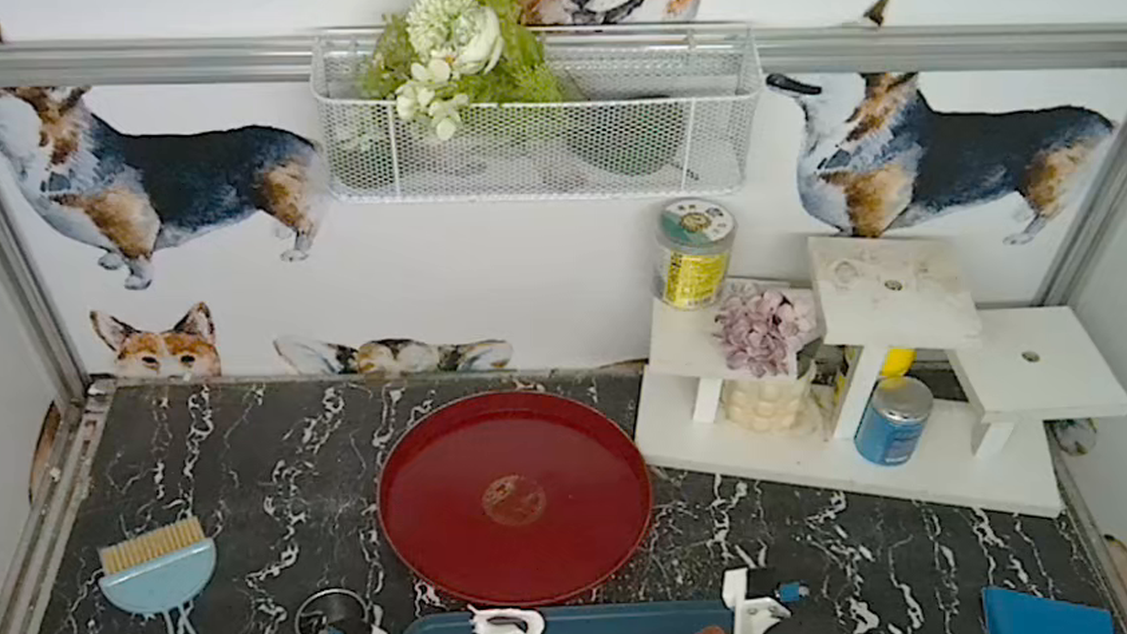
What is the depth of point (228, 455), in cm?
116.7
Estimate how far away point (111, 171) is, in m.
1.047
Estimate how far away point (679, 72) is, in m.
0.941
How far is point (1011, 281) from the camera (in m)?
1.162
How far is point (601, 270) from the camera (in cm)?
113.4
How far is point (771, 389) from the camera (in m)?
1.113
